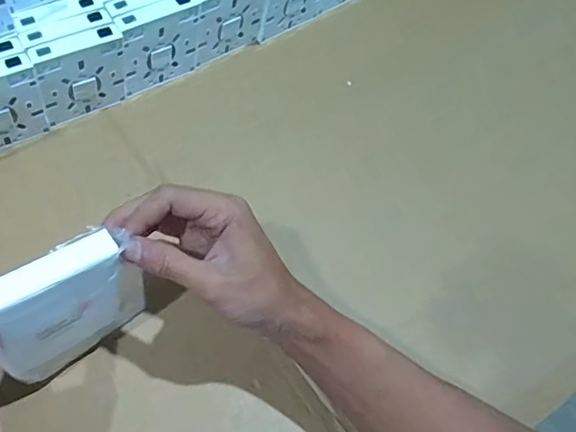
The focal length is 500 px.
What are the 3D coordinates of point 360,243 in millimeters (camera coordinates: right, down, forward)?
(59, 26, 473)

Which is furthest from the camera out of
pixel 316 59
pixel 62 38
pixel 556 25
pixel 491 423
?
pixel 556 25

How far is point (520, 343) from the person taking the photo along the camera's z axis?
48.2 cm

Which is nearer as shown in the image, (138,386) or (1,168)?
(138,386)

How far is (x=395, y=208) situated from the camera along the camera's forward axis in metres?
0.50

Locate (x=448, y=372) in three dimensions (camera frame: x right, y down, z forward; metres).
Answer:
(0.125, 0.131, 0.450)

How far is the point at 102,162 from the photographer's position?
0.47 meters

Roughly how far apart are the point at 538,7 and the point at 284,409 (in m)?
0.73

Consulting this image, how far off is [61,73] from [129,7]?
0.09m

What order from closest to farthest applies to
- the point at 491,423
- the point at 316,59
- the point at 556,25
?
the point at 491,423 < the point at 316,59 < the point at 556,25

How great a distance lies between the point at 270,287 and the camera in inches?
12.33

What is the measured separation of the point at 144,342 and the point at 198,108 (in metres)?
0.26

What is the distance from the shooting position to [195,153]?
49.6 cm

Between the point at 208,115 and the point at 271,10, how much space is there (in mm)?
143

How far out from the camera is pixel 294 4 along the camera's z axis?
0.59 metres

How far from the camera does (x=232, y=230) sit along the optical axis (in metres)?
0.32

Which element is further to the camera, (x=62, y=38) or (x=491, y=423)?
(x=62, y=38)

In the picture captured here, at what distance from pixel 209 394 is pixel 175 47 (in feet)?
1.12

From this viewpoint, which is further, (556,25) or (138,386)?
(556,25)

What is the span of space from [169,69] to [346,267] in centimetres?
27.6

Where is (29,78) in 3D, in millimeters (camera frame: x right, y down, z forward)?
(-230, -123, 412)

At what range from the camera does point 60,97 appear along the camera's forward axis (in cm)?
45.3

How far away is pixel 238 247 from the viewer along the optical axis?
31.5cm
